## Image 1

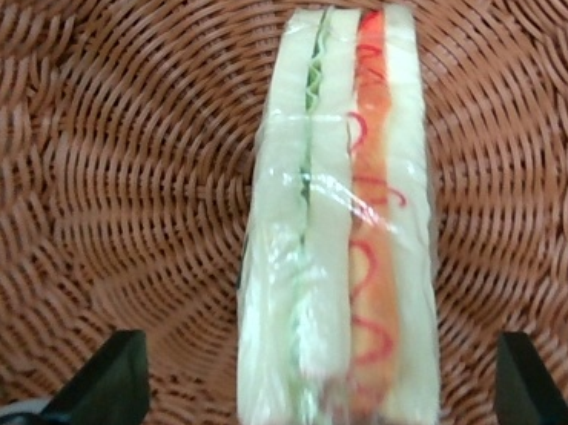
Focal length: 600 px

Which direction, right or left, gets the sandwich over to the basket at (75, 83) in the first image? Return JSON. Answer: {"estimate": "left"}
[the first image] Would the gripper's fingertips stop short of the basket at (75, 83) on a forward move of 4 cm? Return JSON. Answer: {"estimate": true}
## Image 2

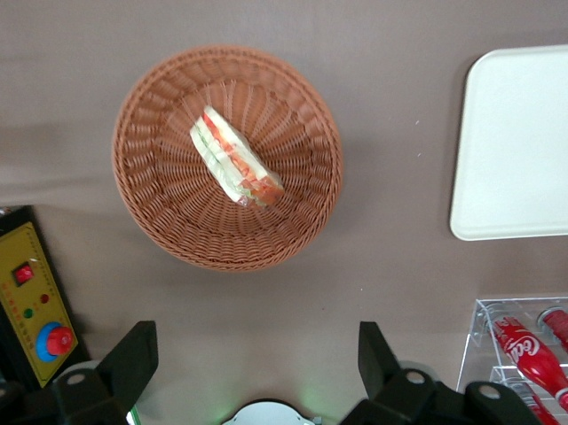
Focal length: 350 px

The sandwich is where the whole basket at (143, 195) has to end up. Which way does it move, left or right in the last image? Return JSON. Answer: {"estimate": "right"}
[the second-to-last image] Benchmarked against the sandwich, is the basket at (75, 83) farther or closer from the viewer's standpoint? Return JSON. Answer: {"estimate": "farther"}
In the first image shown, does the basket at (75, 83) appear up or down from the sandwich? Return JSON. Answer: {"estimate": "up"}
